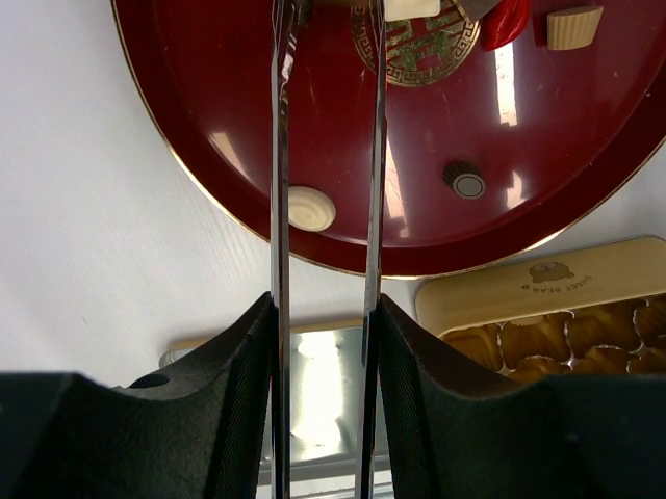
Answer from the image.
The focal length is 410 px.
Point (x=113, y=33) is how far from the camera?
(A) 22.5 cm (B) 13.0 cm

(A) 22.5 cm

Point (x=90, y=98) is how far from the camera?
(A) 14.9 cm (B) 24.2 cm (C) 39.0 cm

(B) 24.2 cm

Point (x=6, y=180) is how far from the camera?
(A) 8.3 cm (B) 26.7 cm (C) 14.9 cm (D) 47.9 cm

(B) 26.7 cm

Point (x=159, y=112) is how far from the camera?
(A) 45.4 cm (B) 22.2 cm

(B) 22.2 cm

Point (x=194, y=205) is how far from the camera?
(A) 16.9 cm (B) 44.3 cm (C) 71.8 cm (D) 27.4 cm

(D) 27.4 cm

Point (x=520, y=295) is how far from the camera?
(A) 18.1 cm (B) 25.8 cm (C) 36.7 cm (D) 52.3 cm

(B) 25.8 cm

